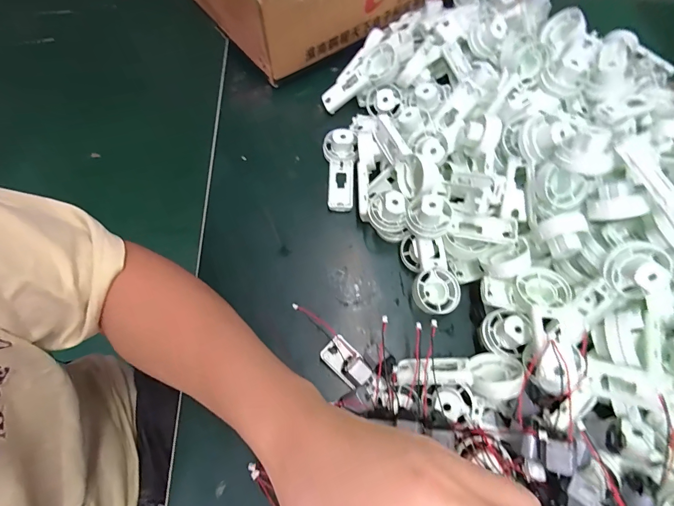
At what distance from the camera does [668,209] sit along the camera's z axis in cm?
25.3

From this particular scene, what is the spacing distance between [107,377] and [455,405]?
390mm

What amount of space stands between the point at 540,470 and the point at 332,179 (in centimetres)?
30.2

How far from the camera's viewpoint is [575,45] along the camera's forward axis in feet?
1.226

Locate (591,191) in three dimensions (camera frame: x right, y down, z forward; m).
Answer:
(0.203, -0.049, 0.286)

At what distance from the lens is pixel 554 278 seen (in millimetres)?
293

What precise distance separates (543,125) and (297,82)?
28.1 centimetres

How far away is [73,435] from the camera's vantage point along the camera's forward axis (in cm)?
28.6

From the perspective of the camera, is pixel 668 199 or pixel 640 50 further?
pixel 640 50

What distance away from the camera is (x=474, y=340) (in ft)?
1.058

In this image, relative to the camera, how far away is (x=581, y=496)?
21.8cm

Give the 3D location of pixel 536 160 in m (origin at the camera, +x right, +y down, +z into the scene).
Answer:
(0.165, -0.077, 0.297)

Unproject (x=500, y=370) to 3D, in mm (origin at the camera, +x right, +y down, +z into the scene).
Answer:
(130, 93, 284)

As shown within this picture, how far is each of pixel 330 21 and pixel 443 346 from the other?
0.369 metres

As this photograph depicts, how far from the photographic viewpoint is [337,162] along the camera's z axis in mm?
387

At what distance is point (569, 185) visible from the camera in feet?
0.959

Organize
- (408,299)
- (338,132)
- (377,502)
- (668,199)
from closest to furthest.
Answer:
(377,502), (668,199), (408,299), (338,132)

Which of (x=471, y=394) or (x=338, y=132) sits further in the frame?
(x=338, y=132)

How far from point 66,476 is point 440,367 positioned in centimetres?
30.7

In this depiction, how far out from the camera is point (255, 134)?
411 mm

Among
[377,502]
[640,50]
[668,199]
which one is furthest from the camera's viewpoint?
[640,50]

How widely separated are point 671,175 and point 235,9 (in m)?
0.422

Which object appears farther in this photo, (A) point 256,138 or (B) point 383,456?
(A) point 256,138
